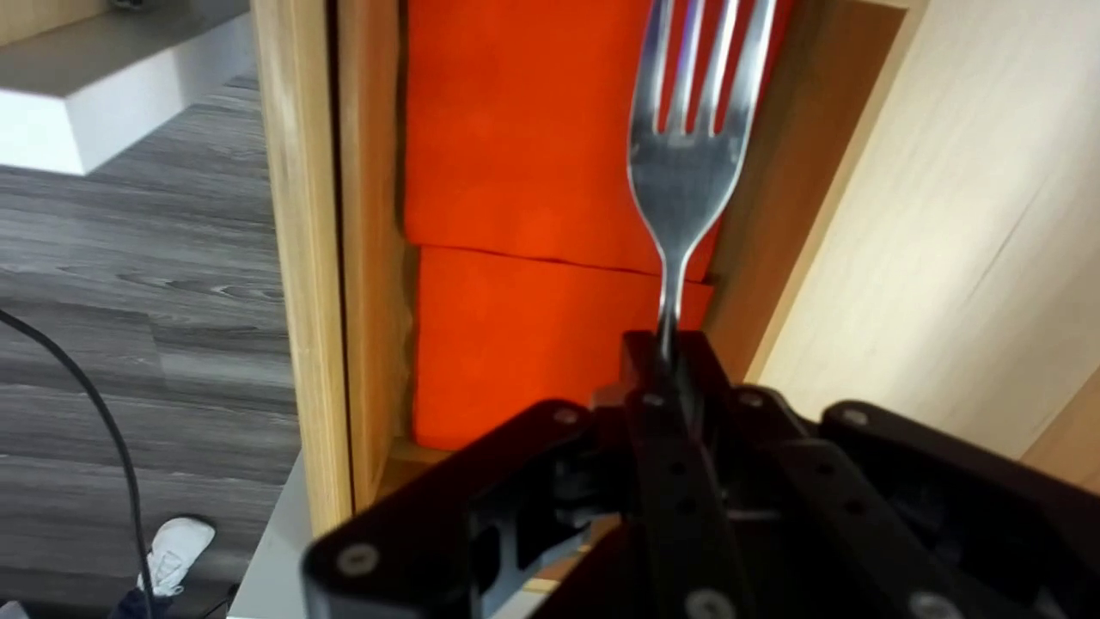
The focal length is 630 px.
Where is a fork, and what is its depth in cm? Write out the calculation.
Location: (685, 160)
Edges: (627, 166), (734, 186)
Apparent span = √((734 − 627)² + (186 − 166)²) = 109 px
Real span ≈ 2.6 cm
Depth = focal length × real span / apparent span = 630 × 2.6 / 109 = 15.0 cm
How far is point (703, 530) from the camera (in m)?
0.083
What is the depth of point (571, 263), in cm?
27.1
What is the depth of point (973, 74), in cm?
23.5
